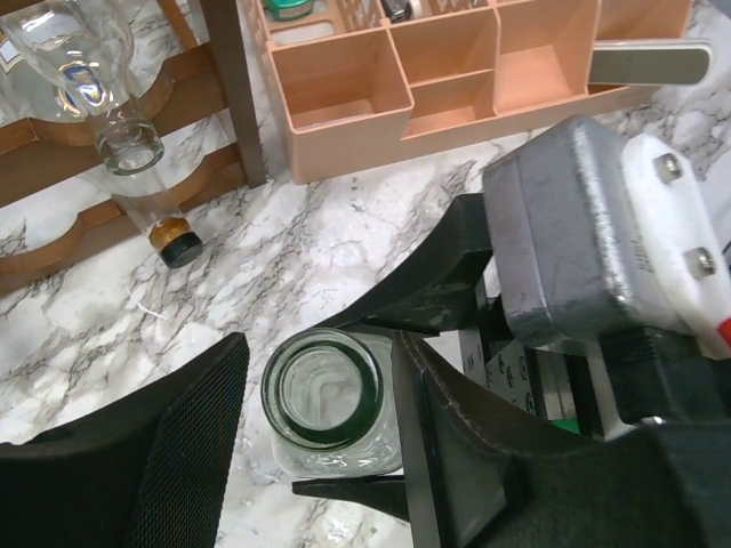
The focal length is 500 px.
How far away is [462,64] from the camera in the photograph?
1.354 feet

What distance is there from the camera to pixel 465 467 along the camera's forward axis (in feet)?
0.23

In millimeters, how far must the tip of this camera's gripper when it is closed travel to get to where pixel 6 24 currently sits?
223

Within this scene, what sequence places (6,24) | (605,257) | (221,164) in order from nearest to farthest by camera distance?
(605,257) < (6,24) < (221,164)

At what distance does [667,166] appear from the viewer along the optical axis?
9.7 cm

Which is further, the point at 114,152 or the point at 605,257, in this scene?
the point at 114,152

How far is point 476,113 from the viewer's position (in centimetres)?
41.3

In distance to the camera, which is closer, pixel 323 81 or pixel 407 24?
pixel 407 24

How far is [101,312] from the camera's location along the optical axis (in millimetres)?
359

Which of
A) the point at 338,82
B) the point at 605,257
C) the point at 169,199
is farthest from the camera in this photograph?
the point at 338,82

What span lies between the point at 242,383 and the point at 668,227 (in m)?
0.11

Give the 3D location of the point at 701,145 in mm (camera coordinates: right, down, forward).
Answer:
(301, -115, 455)

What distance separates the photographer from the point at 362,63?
0.37 meters

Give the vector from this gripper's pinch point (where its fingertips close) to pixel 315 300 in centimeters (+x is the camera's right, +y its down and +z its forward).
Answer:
(-2.5, 0.0, 23.4)

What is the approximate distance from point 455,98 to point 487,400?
351 millimetres

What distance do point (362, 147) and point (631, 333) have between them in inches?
11.89

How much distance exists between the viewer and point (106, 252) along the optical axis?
368 mm

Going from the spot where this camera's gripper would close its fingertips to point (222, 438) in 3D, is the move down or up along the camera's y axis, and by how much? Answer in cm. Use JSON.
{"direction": "down", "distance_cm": 1.8}

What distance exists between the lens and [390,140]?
1.209ft

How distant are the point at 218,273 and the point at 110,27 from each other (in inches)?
7.21

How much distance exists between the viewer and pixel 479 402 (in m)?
0.09

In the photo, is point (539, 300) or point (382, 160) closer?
point (539, 300)

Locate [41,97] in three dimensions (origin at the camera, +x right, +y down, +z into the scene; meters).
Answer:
(-0.214, -0.116, 0.315)

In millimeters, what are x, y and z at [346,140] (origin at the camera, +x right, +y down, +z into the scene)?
(-14, -93, 345)

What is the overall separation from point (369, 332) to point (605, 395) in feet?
0.33

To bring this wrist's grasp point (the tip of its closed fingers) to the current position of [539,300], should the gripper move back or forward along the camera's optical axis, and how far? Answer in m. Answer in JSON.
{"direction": "back", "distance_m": 0.057}

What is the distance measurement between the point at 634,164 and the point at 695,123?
45.7 centimetres
